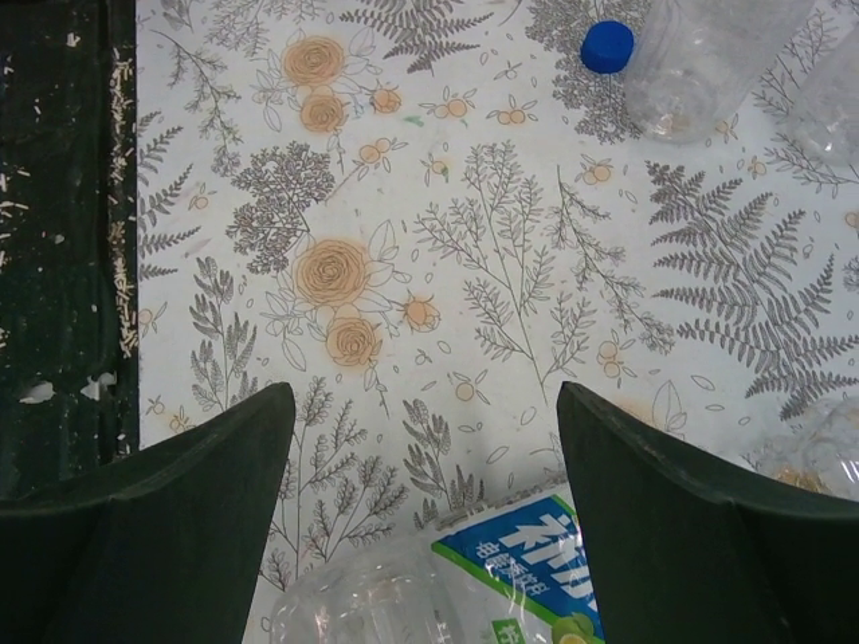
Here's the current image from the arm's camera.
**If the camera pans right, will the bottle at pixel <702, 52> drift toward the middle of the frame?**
yes

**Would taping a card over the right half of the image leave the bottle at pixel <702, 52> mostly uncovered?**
no

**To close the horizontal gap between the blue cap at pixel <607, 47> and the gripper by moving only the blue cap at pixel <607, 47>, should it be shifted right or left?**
left

